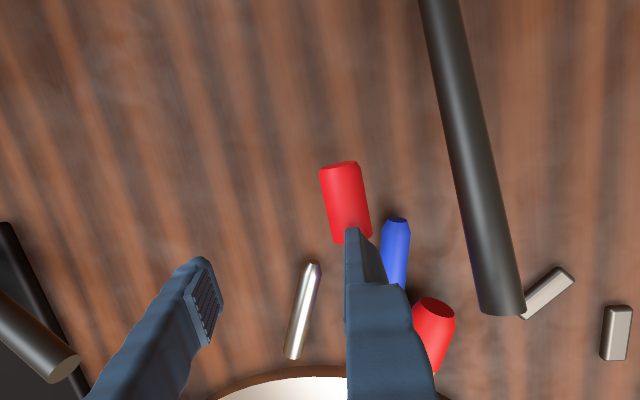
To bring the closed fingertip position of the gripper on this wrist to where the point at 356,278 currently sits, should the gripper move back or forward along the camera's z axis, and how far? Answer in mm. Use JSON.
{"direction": "back", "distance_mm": 66}

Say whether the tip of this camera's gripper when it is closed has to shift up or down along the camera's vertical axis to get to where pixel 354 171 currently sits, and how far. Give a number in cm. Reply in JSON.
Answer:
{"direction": "up", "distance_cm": 5.3}

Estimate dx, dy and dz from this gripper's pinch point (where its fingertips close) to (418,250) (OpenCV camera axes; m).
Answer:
(0.070, 0.010, 0.073)

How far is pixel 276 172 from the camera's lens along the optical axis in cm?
25.6

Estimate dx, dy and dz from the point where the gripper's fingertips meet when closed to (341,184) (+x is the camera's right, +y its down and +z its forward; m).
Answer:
(-0.005, -0.044, -0.011)

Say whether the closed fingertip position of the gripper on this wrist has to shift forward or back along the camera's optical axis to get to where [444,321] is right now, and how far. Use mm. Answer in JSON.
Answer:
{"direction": "forward", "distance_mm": 41}

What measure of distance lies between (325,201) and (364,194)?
0.026 metres

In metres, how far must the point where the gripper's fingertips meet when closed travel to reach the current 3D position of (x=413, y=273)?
0.109

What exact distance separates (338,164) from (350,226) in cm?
4.1

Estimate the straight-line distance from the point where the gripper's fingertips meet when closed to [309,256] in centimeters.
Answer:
9.0

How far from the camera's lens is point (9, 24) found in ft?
0.800

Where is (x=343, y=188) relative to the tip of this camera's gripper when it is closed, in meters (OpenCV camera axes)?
(-0.004, -0.042, -0.010)

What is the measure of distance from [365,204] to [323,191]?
2.8cm

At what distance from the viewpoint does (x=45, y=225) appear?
289 mm

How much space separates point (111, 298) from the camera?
0.998 ft

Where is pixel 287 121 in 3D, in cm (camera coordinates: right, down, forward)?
(-2.7, -6.5, 24.4)

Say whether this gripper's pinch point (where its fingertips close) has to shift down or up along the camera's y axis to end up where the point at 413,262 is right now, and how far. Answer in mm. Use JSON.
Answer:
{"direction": "down", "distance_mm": 22}

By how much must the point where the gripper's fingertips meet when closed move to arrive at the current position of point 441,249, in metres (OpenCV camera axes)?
(0.090, 0.009, 0.071)

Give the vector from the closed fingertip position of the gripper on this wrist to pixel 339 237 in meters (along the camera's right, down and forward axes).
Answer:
(-0.006, -0.011, 0.000)

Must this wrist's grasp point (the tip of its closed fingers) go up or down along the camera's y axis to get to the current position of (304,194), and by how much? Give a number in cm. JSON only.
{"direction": "up", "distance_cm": 4.0}
